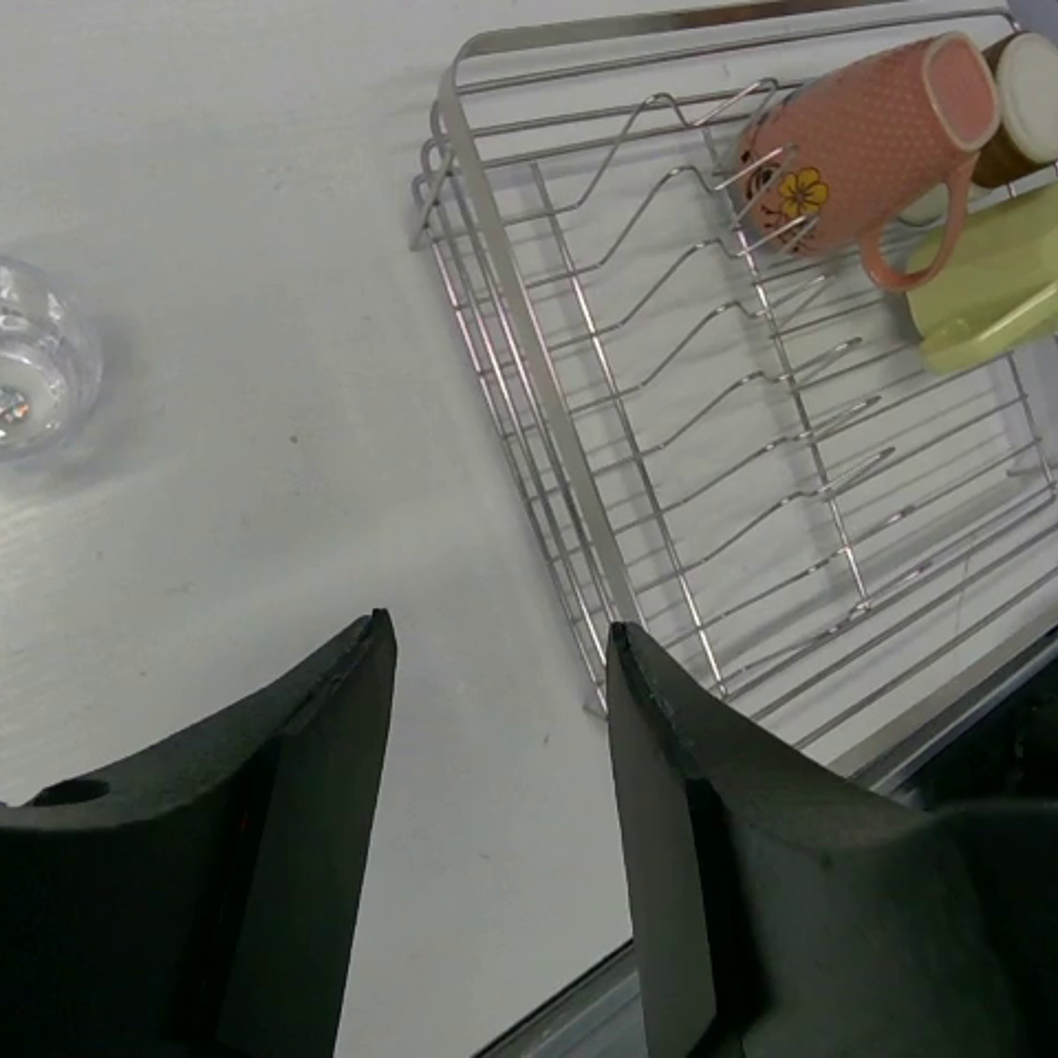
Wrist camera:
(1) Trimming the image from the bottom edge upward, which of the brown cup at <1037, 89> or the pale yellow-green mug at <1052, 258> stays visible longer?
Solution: the brown cup
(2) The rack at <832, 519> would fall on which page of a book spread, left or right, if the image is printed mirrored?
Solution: left
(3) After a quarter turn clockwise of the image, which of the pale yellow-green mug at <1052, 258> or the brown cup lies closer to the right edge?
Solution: the brown cup
